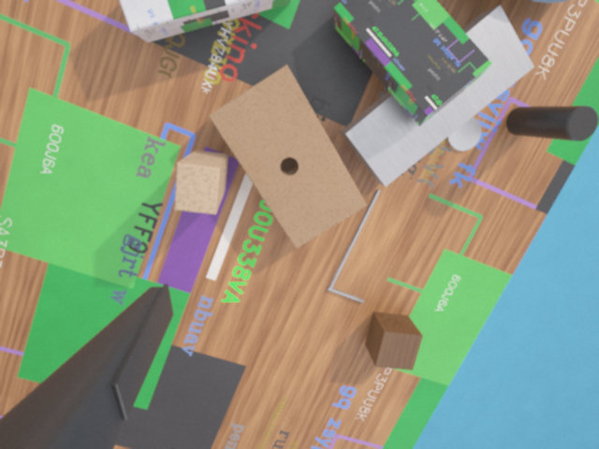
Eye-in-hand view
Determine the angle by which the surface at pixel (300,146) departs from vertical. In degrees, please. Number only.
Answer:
90
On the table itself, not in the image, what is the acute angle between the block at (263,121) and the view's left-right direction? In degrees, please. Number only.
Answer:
59
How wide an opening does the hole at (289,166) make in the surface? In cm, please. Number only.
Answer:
1.1
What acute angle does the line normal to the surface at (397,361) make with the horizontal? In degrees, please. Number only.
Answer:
90
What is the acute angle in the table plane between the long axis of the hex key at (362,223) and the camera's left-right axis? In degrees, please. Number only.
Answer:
66
